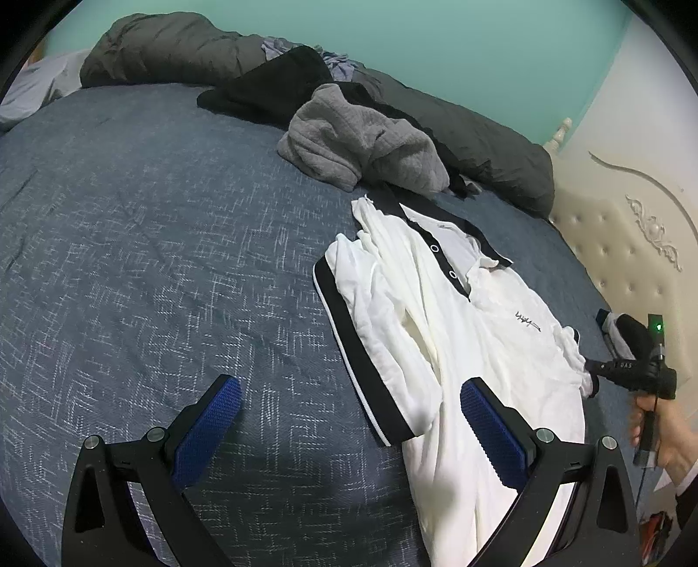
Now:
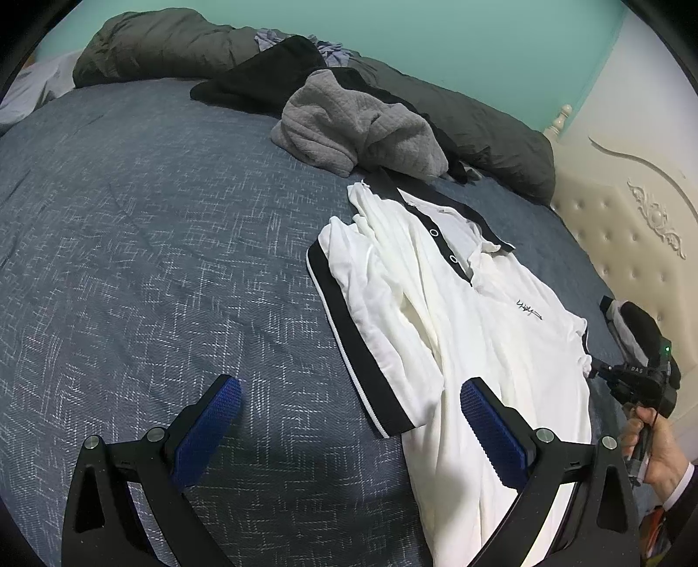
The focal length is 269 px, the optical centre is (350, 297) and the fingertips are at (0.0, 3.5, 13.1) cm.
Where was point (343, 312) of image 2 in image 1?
[349, 328]
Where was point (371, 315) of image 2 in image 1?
[375, 330]
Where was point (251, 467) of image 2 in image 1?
[262, 473]
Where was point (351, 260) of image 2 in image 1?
[357, 277]
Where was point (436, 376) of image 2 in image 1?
[435, 388]
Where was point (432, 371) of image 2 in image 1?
[432, 384]
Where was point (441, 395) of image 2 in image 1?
[439, 406]
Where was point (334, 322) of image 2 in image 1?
[339, 337]
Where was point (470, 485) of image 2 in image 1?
[466, 491]
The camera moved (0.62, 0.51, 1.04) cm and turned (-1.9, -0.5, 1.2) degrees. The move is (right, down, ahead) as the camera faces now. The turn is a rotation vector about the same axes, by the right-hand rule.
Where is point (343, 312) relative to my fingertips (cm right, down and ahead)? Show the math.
Same point in image 1: (349, 328)
Lens distortion: small
With the camera's turn undone = (349, 328) rotated by (1.9, 0.5, -1.2) degrees = (352, 319)
Shift in x = 352 - 343 = 9 px, too small to triangulate
Estimated depth ≈ 19.2 cm
Right of the camera = (x - centre x) · depth / focal length = (343 - 350) · 19.2 / 269 = -0.5 cm
Down from the camera = (y - centre y) · depth / focal length = (312 - 297) · 19.2 / 269 = 1.1 cm
From the fingertips = (right, down, depth) - fingertips = (-0.5, 1.1, 19.2) - (0.0, 3.5, 13.1) = (-0.5, -2.4, 6.1) cm
Between the fingers? no
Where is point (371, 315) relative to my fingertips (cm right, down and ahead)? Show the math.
Same point in image 1: (375, 330)
Lens distortion: small
With the camera's turn undone = (375, 330) rotated by (1.9, 0.5, -1.2) degrees = (378, 320)
Shift in x = 378 - 371 = 7 px, too small to triangulate
Estimated depth ≈ 18.7 cm
Right of the camera = (x - centre x) · depth / focal length = (371 - 350) · 18.7 / 269 = 1.5 cm
Down from the camera = (y - centre y) · depth / focal length = (315 - 297) · 18.7 / 269 = 1.3 cm
From the fingertips = (right, down, depth) - fingertips = (1.5, 1.3, 18.7) - (0.0, 3.5, 13.1) = (1.5, -2.2, 5.6) cm
Between the fingers? no
